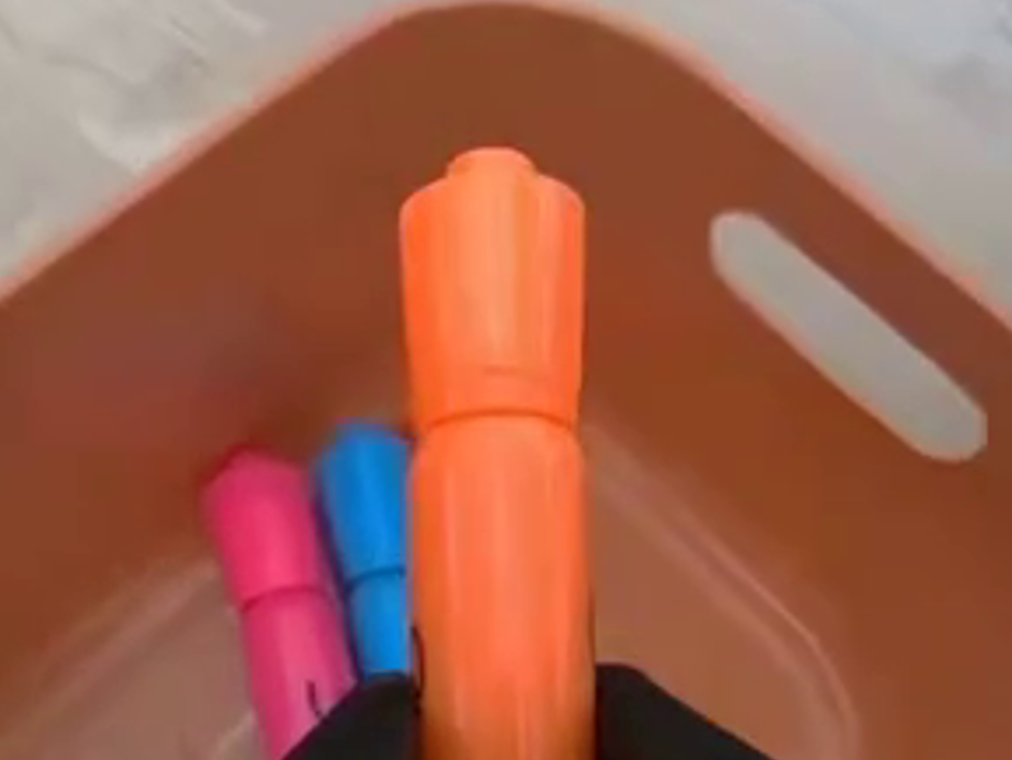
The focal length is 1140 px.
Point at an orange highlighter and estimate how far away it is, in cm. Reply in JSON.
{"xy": [495, 481], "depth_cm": 9.6}
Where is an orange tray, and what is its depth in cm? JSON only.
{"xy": [1003, 635], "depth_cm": 16.3}
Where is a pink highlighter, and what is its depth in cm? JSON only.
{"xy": [274, 600], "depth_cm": 18.4}
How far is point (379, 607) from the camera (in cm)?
18.1
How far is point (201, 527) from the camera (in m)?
0.20
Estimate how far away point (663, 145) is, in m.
0.16
